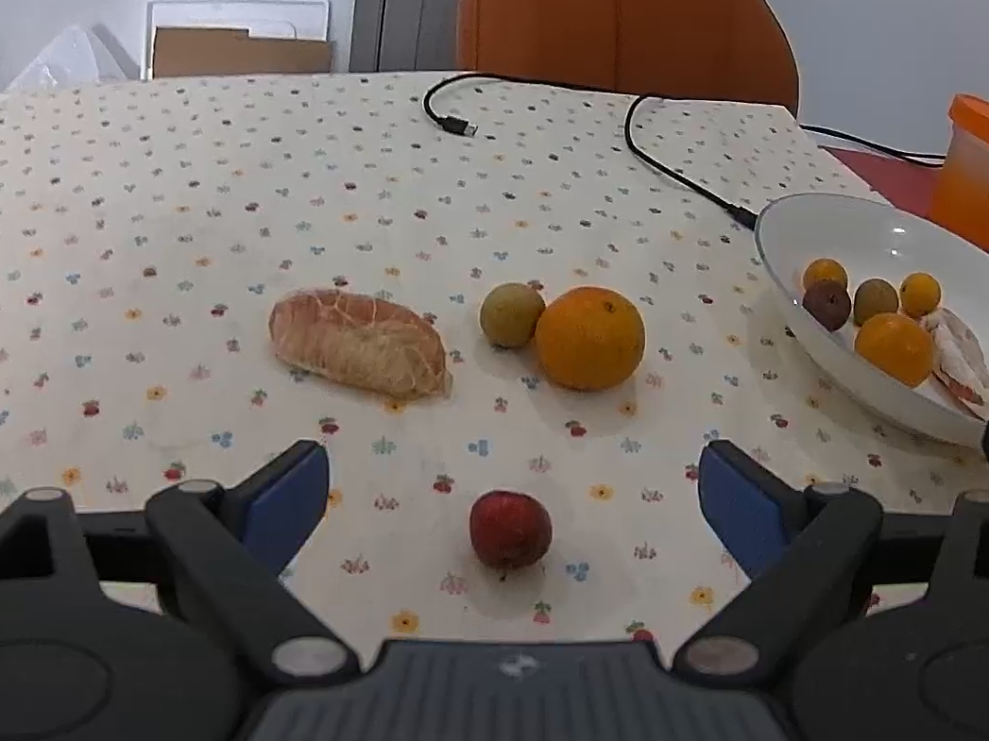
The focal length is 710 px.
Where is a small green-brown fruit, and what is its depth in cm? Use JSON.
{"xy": [513, 316], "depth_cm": 28.0}
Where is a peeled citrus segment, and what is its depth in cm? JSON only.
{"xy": [360, 346], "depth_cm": 25.5}
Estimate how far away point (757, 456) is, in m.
0.257
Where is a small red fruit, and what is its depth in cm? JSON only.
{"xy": [511, 530], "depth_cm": 19.1}
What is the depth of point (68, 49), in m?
1.312
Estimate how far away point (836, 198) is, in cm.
39.4
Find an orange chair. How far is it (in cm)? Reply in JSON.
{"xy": [620, 5], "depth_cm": 74.8}
